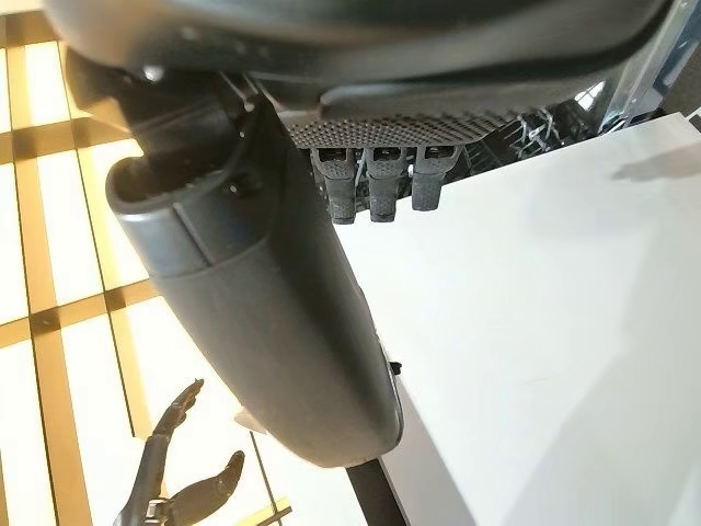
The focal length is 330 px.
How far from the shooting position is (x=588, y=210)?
1.421 ft

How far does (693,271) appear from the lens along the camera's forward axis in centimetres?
40.8

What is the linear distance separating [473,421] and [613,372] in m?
0.160

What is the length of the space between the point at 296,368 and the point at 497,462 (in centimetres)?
25.2

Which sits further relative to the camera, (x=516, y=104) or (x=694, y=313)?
(x=694, y=313)

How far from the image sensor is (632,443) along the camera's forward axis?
0.910 ft

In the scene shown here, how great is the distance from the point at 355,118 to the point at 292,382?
0.056 metres

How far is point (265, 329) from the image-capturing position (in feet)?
0.207

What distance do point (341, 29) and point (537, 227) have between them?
42.3 centimetres

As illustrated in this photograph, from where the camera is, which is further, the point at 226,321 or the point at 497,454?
the point at 497,454

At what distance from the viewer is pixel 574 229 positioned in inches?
16.09

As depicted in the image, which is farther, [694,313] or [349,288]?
[694,313]

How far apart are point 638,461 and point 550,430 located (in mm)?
79

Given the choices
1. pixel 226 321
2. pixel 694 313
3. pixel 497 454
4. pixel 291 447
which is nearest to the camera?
pixel 226 321

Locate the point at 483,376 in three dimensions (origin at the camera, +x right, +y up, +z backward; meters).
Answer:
(0.117, -0.089, -0.285)

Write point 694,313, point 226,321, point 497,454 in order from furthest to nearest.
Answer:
point 694,313 → point 497,454 → point 226,321

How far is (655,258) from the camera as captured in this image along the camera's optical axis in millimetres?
408

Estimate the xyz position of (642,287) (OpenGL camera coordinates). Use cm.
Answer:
(33.6, -1.6, -37.6)

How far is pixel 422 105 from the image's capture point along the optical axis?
0.062 m

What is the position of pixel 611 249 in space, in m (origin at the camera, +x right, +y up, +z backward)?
(0.319, 0.029, -0.401)

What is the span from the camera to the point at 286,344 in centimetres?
6.6

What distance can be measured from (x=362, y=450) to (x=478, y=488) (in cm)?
20.1

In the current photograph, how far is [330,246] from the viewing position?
0.067 metres
